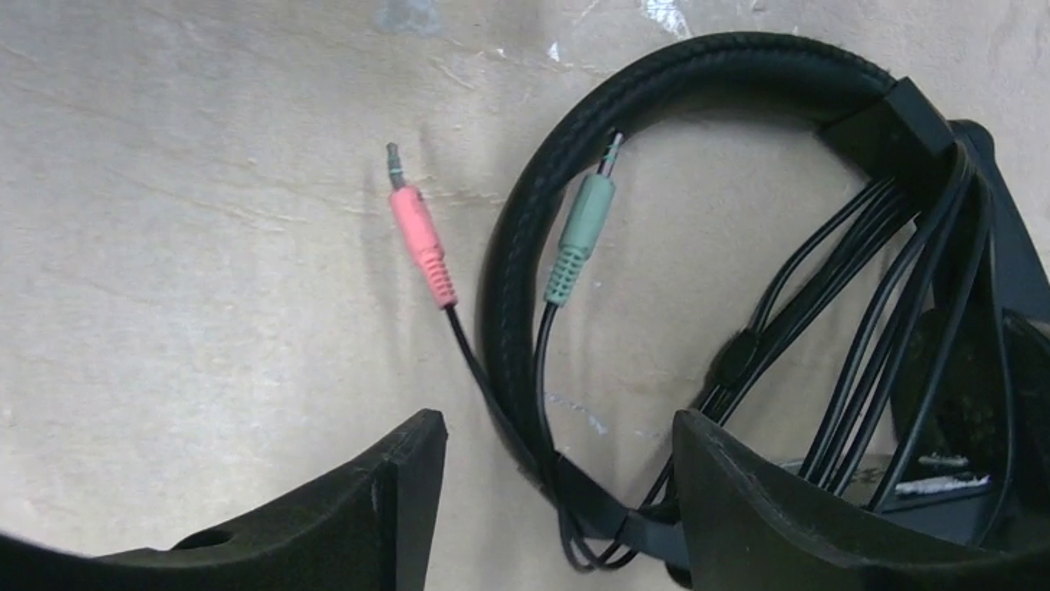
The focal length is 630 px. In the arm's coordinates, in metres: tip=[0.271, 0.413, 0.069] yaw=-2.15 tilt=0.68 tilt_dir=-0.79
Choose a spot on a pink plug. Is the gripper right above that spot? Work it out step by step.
Pink plug: pixel (411, 212)
Going straight down, the gripper lands at: (552, 409)
Offset right in the picture ~ -0.033 m
Offset up in the picture ~ 0.047 m
Picture right, in the arm's axes = (cos(yaw), sin(yaw)) = (cos(-2.15), sin(-2.15)) = (-0.547, -0.837)
Picture up, in the arm's axes = (-sin(yaw), cos(yaw)) = (0.837, -0.547)
Move = offset right * picture right + offset up * picture up = -0.033 * (-0.547, -0.837) + 0.047 * (0.837, -0.547) = (0.057, 0.002) m
Goal = tip + move = (0.271, 0.413) + (0.057, 0.002) = (0.328, 0.415) m
Length of the move = sqrt(0.057**2 + 0.002**2) = 0.057 m
Lined up (within 0.02 m)? 0.057 >= 0.02, so no
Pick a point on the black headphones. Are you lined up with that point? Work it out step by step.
Black headphones: pixel (991, 338)
Going straight down, the gripper lands at: (552, 409)
Offset right in the picture ~ 0.129 m
Offset up in the picture ~ 0.014 m
Picture right, in the arm's axes = (cos(yaw), sin(yaw)) = (cos(-2.15), sin(-2.15)) = (-0.547, -0.837)
Picture up, in the arm's axes = (-sin(yaw), cos(yaw)) = (0.837, -0.547)
Move = offset right * picture right + offset up * picture up = 0.129 * (-0.547, -0.837) + 0.014 * (0.837, -0.547) = (-0.059, -0.116) m
Goal = tip + move = (0.271, 0.413) + (-0.059, -0.116) = (0.212, 0.297) m
Length of the move = sqrt((-0.059)**2 + (-0.116)**2) = 0.130 m
Lined up (within 0.02 m)? 0.130 >= 0.02, so no
